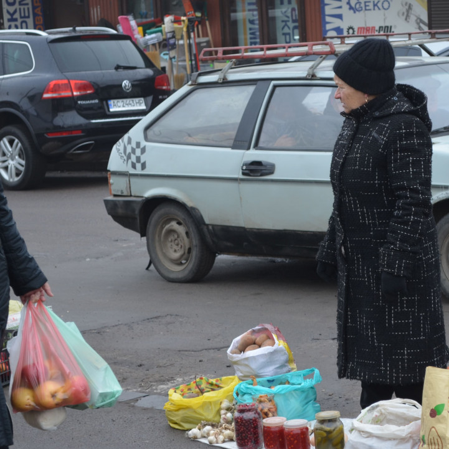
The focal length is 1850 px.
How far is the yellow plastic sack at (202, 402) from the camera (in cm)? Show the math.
Endpoints: (164, 408), (233, 390)
Physical span: about 34.6 cm
Span in pixels = sqrt((233 - 164)^2 + (408 - 390)^2) = 71 px
Distance from the camera = focal length * physical span / span in pixels = 1850 * 34.6 / 71 = 901.5 cm
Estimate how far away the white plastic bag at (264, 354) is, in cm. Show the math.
Endpoints: (235, 371), (288, 344)
Physical span: about 29.8 cm
Span in pixels = sqrt((288 - 235)^2 + (371 - 344)^2) = 59 px
Distance from the camera = focal length * physical span / span in pixels = 1850 * 29.8 / 59 = 934.4 cm
